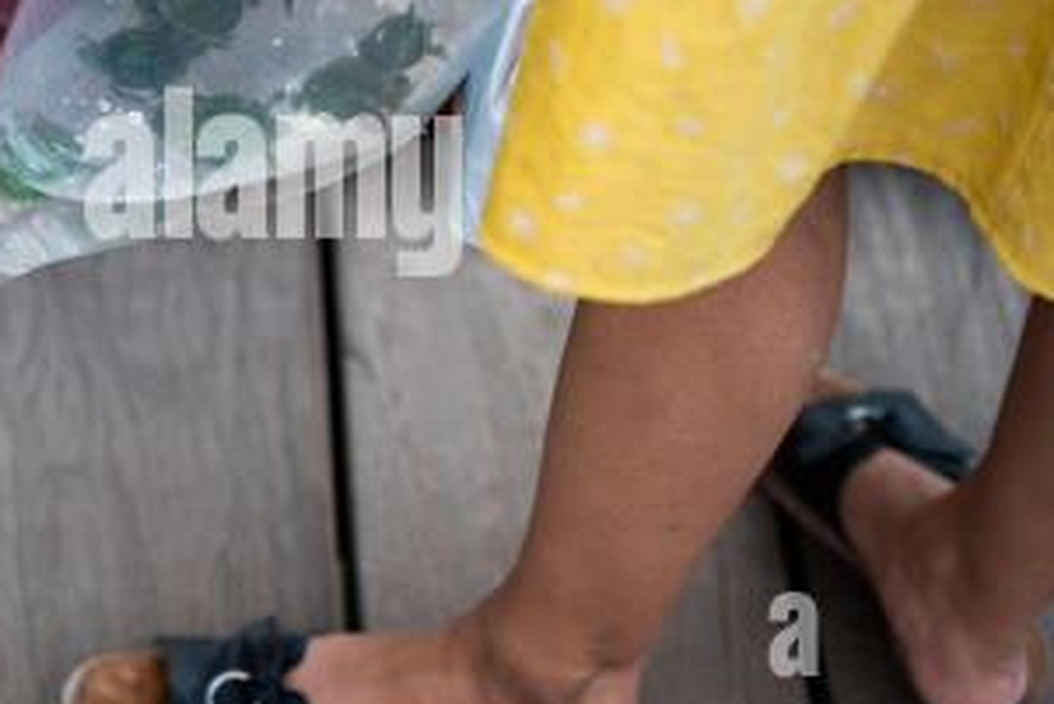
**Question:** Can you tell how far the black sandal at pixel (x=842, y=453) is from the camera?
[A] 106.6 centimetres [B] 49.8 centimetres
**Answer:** A

